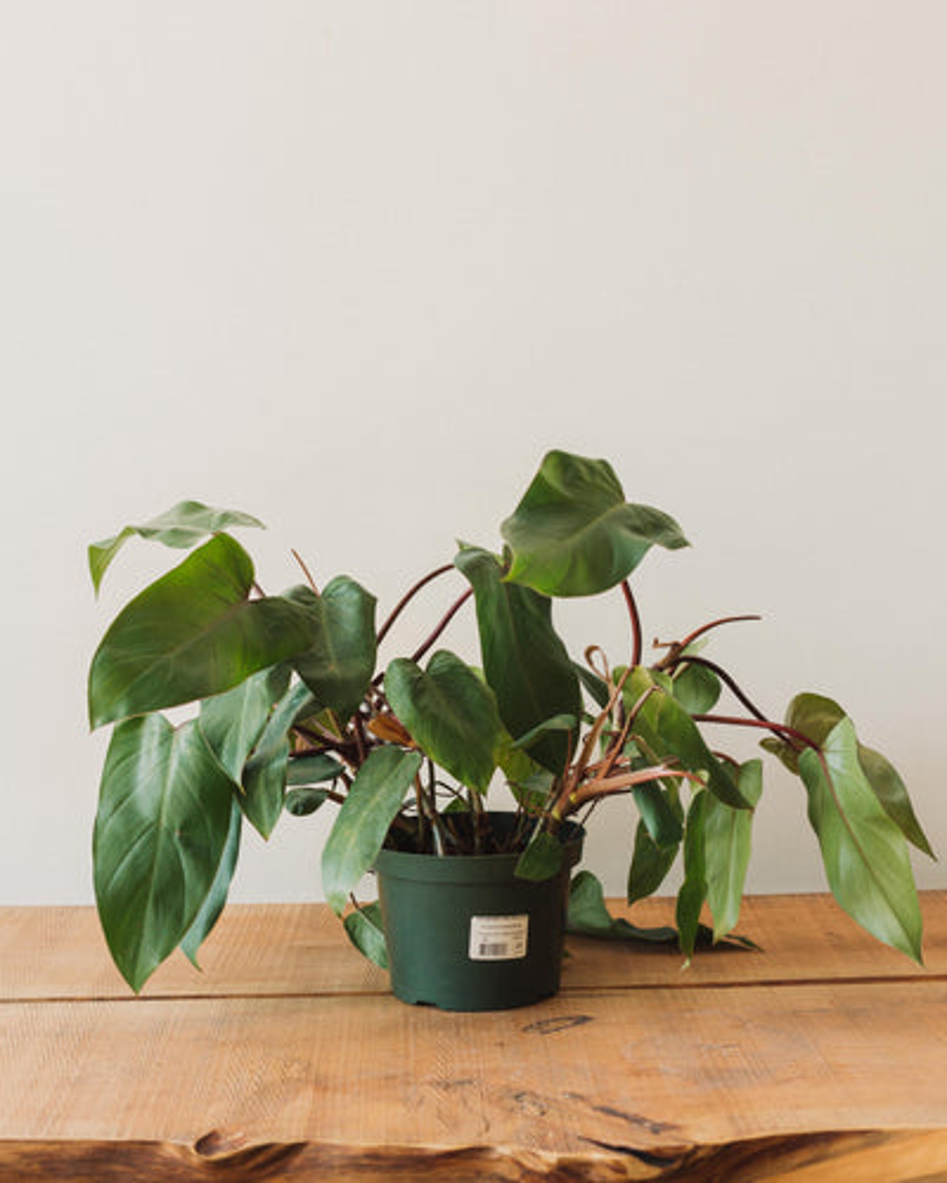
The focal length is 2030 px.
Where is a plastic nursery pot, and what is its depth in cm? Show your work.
Location: (474, 926)
Edges: (384, 931), (564, 919)
Size in pixels = √((564 − 384)² + (931 − 919)²) = 180 px
True size ≈ 14.4 cm
Depth = focal length × true size / size in pixels = 2030 × 14.4 / 180 = 162.4 cm
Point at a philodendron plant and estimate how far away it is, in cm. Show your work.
Location: (453, 737)
Edges: (91, 708), (900, 779)
Size in pixels = √((900 − 91)² + (779 − 708)²) = 812 px
True size ≈ 61.1 cm
Depth = focal length × true size / size in pixels = 2030 × 61.1 / 812 = 152.8 cm
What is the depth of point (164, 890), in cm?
147.4
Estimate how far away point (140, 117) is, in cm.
193.9
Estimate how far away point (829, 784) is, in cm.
156.7
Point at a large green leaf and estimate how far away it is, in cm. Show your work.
Location: (157, 838)
Edges: (136, 990), (166, 720)
Size in pixels = √((166 − 136)² + (990 − 720)²) = 272 px
True size ≈ 19.9 cm
Depth = focal length × true size / size in pixels = 2030 × 19.9 / 272 = 148.5 cm
